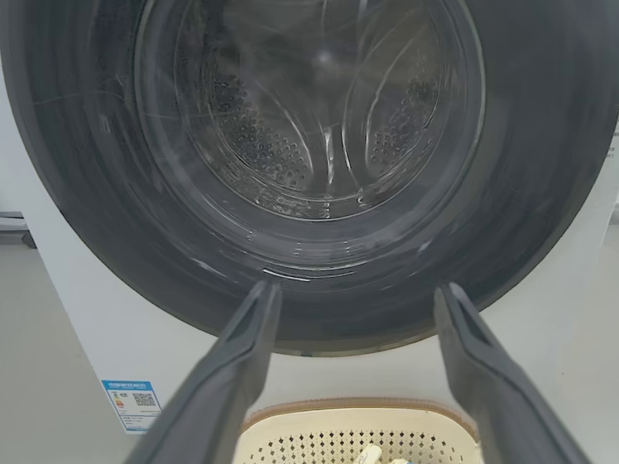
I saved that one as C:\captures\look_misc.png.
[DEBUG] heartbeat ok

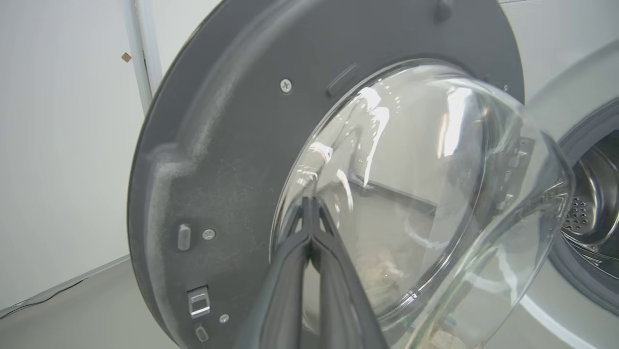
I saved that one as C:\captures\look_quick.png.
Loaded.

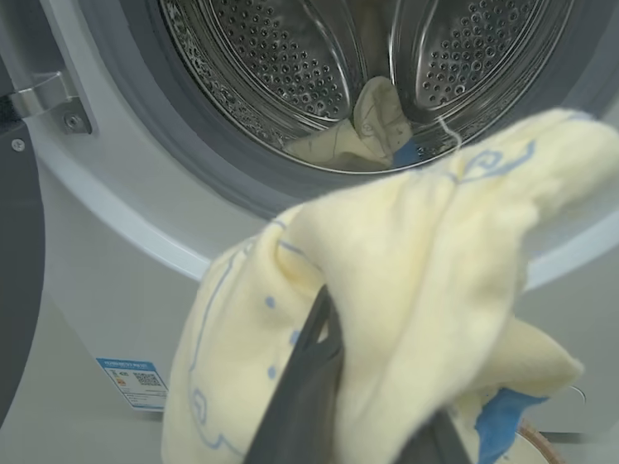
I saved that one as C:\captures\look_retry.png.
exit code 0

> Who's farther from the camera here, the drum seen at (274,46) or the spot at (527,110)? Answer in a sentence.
Between the drum seen at (274,46) and the spot at (527,110), the greater distance from the camera belongs to the drum seen at (274,46).
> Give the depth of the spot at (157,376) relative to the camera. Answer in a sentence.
The spot at (157,376) sits 46.5 centimetres from the camera.
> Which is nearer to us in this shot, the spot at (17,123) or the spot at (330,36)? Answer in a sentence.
Of the spot at (17,123) and the spot at (330,36), the lower depth value goes to the spot at (17,123).
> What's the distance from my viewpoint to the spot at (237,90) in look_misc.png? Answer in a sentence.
From the lens, the spot at (237,90) in look_misc.png is about 39.4 centimetres away.
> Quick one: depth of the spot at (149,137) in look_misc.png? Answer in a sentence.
The depth of the spot at (149,137) in look_misc.png is 38.6 centimetres.
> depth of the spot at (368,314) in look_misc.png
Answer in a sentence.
Along the camera's viewing axis, the spot at (368,314) in look_misc.png is 40.5 centimetres out.
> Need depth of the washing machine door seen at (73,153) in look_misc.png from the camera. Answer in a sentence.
The estimated depth of the washing machine door seen at (73,153) in look_misc.png from the camera is 36.2 centimetres.
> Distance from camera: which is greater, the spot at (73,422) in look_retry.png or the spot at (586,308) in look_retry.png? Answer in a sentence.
Of the spot at (73,422) in look_retry.png and the spot at (586,308) in look_retry.png, the more remote from the camera is the spot at (73,422) in look_retry.png.
